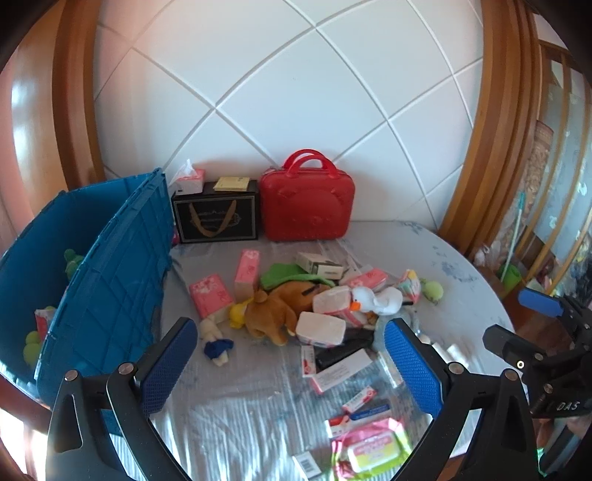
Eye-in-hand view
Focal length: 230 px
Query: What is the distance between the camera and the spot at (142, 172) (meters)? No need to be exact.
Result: 0.66 meters
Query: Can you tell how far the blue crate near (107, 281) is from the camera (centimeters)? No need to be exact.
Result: 25 centimeters
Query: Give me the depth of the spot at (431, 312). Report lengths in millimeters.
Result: 580 millimeters
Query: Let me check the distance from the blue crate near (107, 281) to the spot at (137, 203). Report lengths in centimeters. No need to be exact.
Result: 19 centimeters
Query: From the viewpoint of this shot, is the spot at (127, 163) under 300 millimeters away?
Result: No
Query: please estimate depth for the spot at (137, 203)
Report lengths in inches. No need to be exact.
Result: 15 inches
